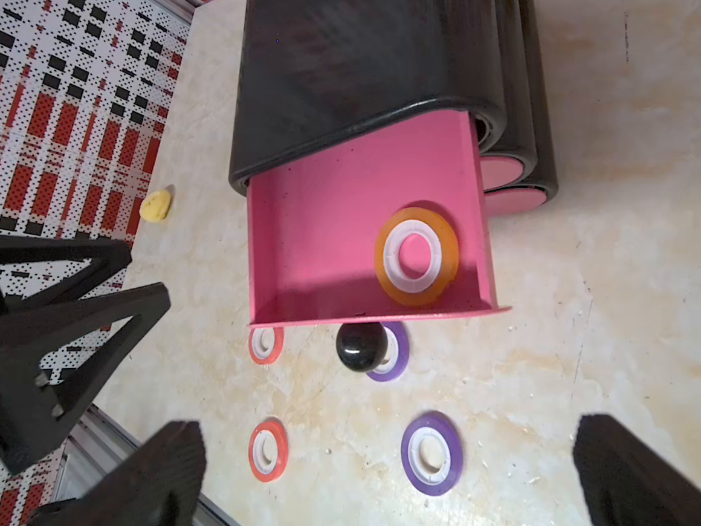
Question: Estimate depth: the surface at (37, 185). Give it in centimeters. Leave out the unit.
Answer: 69.1

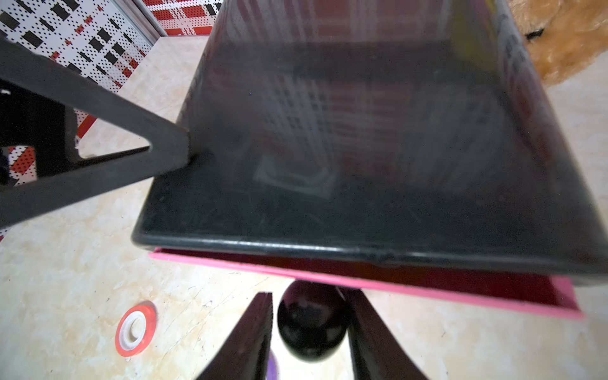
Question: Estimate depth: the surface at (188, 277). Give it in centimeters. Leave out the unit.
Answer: 28.8

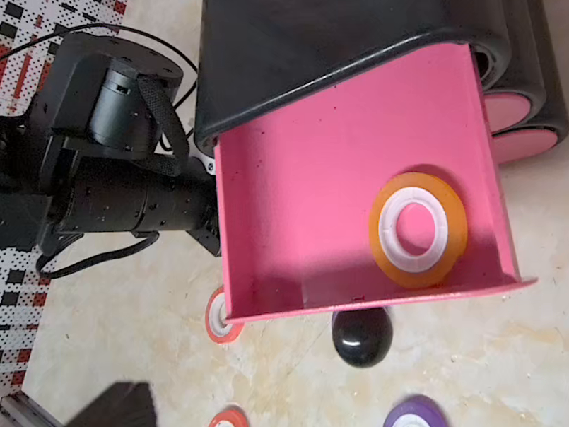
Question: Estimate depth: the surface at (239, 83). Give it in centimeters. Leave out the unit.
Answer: 27.3

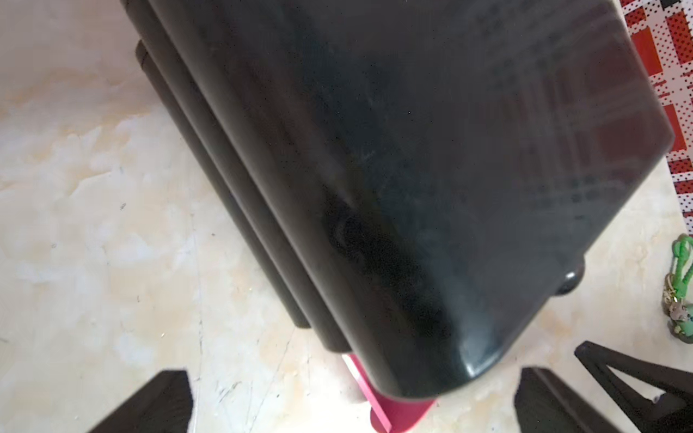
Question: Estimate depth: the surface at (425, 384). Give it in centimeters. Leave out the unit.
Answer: 11.9

